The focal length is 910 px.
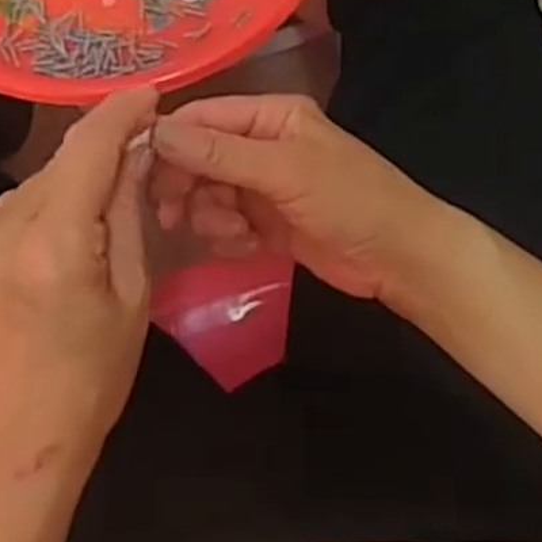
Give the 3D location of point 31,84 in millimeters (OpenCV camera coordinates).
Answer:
(-114, -89, 428)

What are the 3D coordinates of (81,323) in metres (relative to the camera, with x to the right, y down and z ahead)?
(-0.066, 0.017, 0.324)

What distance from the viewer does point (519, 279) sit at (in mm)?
373

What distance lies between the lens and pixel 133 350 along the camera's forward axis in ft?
1.14

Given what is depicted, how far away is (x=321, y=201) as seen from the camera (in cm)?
36.3

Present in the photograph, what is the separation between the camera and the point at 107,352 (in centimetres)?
33.5

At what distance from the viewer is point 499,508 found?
0.64 meters

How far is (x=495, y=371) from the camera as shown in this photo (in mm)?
388

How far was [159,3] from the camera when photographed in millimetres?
439

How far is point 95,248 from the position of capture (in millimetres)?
322

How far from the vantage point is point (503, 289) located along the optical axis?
37.4 centimetres

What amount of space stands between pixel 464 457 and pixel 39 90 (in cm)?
39.0

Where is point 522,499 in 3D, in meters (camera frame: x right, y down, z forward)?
(0.168, 0.149, 0.635)
